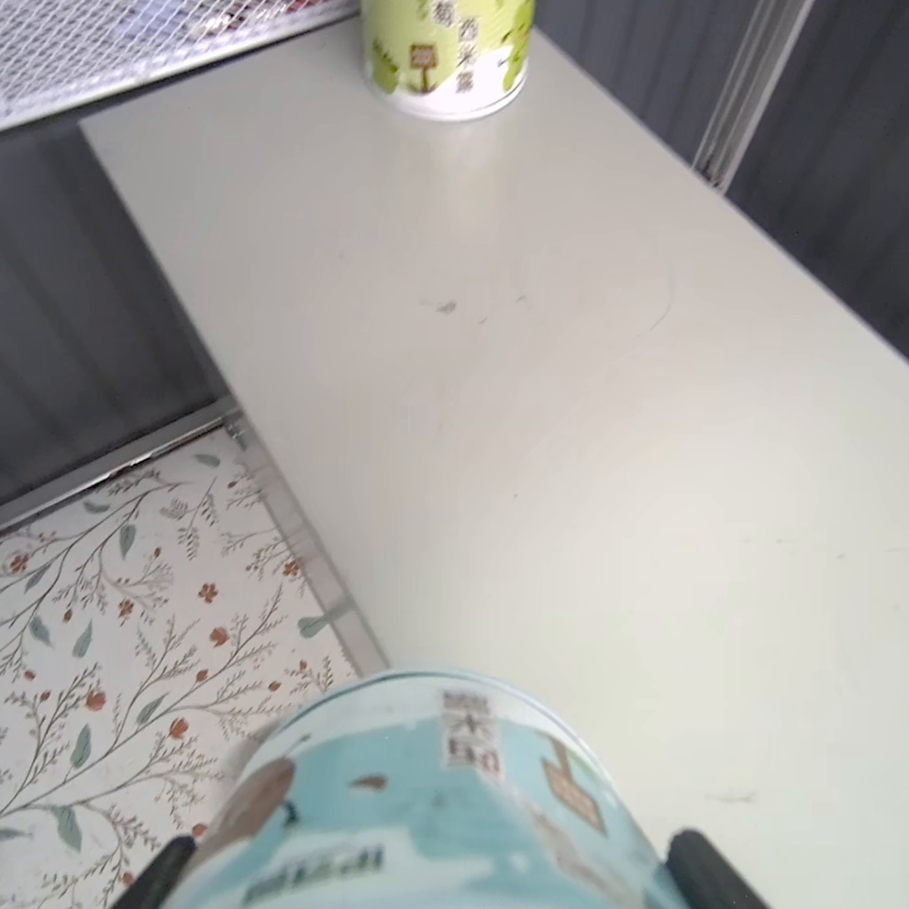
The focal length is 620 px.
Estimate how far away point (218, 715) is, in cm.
50.6
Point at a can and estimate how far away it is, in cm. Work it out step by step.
Position in the image: (445, 16)
Opposite edges: (363, 42), (528, 42)
Apparent size = 528 - 363 = 165 px
Actual size ≈ 6.9 cm
Distance = focal length · actual size / apparent size = 620 · 6.9 / 165 = 25.9 cm
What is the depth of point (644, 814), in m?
0.161
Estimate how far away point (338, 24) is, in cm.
29.9
